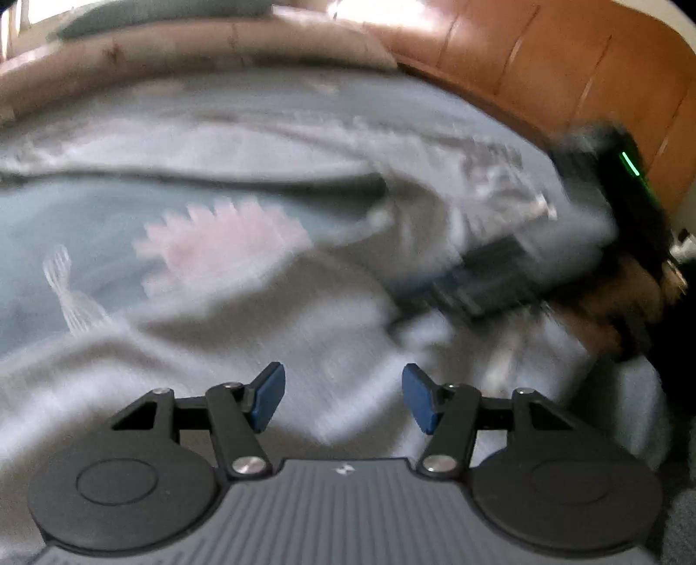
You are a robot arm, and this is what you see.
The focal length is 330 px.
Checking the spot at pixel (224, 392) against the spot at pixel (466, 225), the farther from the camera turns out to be the spot at pixel (466, 225).
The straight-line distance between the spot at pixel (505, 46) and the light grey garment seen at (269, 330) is 103.3 centimeters.
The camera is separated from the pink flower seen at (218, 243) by 25.1 centimeters.
